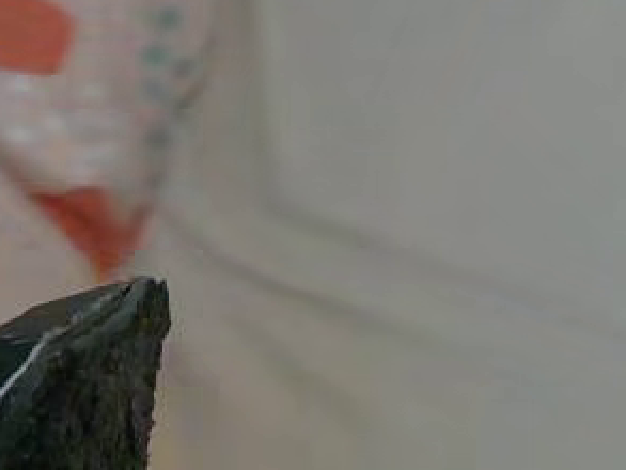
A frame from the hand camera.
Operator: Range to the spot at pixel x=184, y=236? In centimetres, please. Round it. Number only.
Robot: 47
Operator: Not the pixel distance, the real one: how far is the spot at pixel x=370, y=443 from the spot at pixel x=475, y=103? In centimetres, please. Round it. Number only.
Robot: 21
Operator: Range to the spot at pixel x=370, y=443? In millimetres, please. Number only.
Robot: 382
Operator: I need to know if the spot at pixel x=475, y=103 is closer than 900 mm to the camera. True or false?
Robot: True.
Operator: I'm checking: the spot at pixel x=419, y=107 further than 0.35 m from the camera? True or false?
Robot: True.
